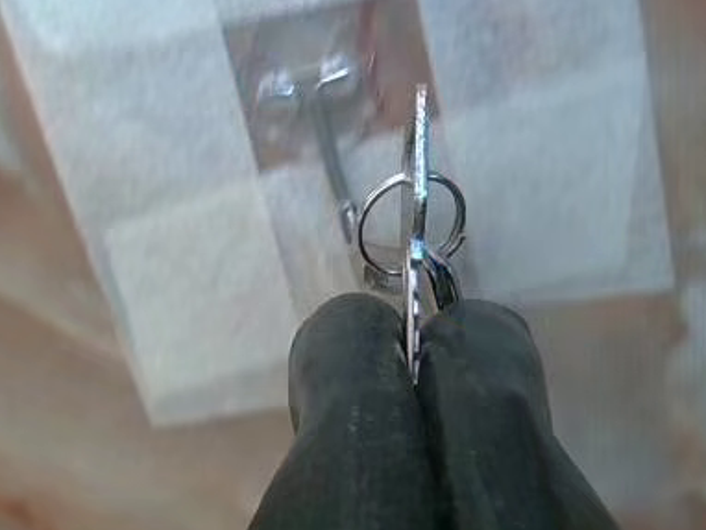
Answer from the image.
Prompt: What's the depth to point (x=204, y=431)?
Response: 5.8 in

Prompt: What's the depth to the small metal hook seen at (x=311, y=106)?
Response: 4.9 in

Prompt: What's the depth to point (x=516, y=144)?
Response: 5.0 in

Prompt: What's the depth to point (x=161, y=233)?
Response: 5.2 in

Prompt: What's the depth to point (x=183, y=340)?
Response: 5.5 in

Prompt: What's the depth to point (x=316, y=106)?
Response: 4.9 in

